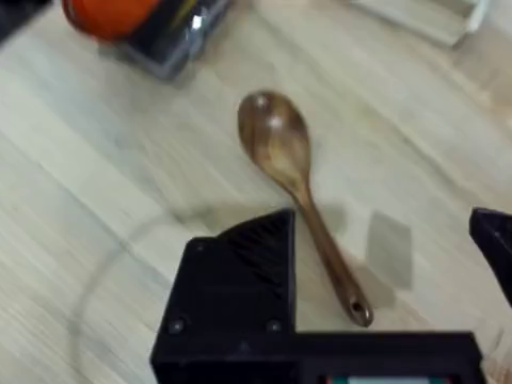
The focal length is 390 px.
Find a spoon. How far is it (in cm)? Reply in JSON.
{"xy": [273, 131], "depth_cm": 38.5}
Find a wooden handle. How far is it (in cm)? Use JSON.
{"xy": [354, 302], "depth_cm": 37.7}
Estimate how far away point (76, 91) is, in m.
0.389
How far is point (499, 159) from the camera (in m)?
0.428
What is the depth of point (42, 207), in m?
0.366
